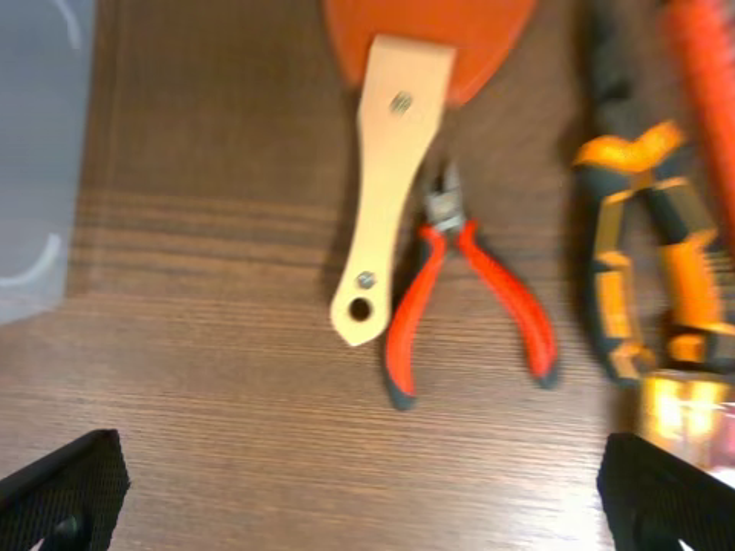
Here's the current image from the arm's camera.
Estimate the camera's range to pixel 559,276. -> Maybe 225 mm.
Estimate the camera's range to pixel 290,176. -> Maybe 231 mm.
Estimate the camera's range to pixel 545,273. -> Maybe 226 mm.
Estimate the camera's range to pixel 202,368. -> Maybe 240 mm.
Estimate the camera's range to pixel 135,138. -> Maybe 236 mm.
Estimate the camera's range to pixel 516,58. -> Maybe 222 mm.
